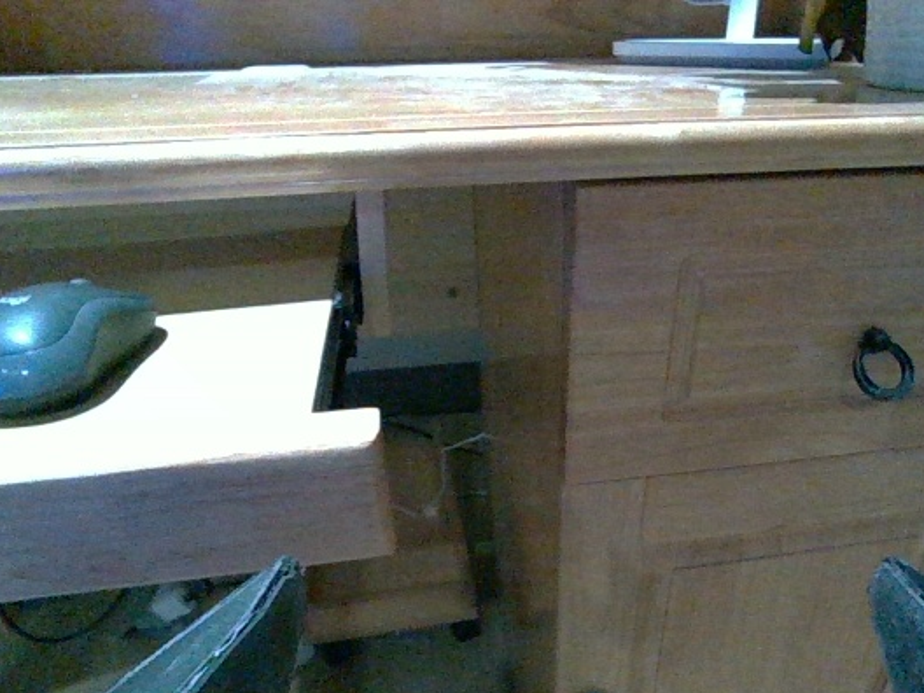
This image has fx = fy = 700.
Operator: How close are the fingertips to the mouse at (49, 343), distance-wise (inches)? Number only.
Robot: 9.9
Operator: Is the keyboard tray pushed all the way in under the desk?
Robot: No, it is pulled out.
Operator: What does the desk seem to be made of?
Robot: It seems to be made of wood.
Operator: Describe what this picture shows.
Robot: A wooden desk with a pulled-out tray holding a dark computer mouse on the left, a cabinet with a dark ring handle on the right, and the tips of a gripper at the bottom edge.
